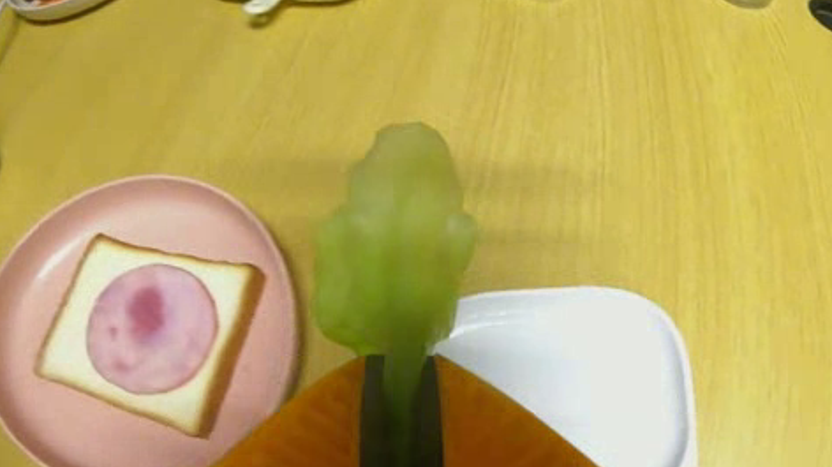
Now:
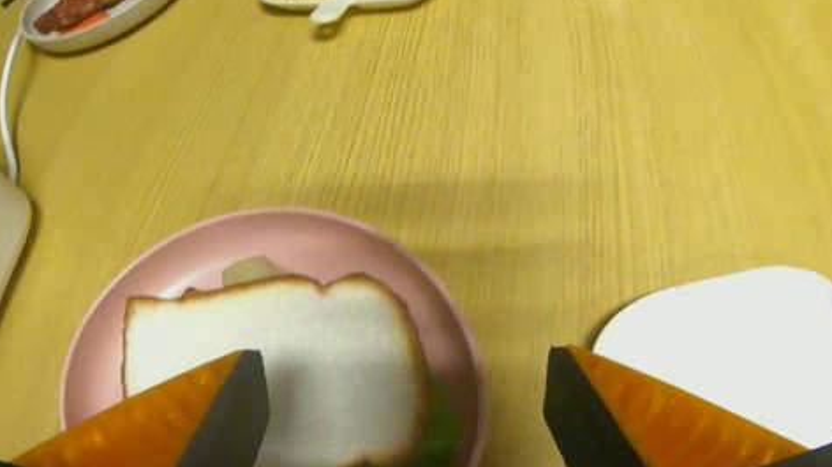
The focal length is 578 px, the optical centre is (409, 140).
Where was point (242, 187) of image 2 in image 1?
[158, 159]
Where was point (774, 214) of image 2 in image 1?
[628, 233]
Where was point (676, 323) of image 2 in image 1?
[493, 323]
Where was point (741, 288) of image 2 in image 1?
[567, 300]
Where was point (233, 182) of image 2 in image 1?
[151, 154]
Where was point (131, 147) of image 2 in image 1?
[77, 115]
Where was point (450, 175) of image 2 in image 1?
[329, 164]
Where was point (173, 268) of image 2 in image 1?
[85, 224]
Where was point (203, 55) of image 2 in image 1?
[153, 36]
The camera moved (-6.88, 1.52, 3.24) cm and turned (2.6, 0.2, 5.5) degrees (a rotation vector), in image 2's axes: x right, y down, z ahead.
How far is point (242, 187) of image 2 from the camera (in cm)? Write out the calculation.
In image 1: (158, 159)
Lens distortion: too large to triangulate
Depth ~ 33.0 cm
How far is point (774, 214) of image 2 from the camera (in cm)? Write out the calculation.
In image 1: (628, 233)
Lens distortion: too large to triangulate
Depth ~ 25.9 cm
